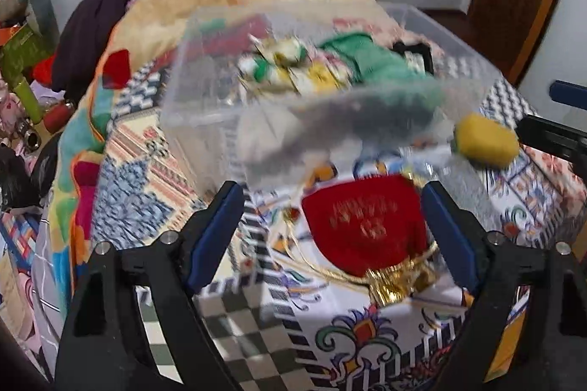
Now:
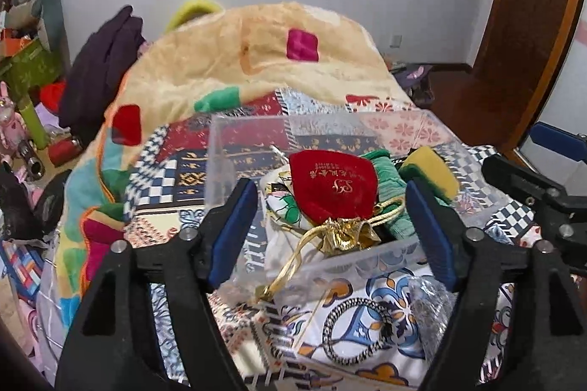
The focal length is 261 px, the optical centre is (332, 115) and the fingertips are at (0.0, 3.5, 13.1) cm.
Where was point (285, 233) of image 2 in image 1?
[256, 99]
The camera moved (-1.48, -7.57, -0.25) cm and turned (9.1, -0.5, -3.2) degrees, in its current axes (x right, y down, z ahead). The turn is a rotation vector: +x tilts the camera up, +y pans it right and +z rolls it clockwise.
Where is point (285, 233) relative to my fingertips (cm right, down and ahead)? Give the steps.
Match in image 1: (256, 99)
Lens distortion: too large to triangulate
Depth by eye ≈ 18.3 cm
Right of the camera ≈ -3.7 cm
Down from the camera ≈ 9.1 cm
From the fingertips = (right, down, depth) - fingertips = (-3.7, 9.1, 18.3) - (0.0, 3.5, 13.1) = (-3.7, 5.6, 5.2) cm
Between the fingers? no
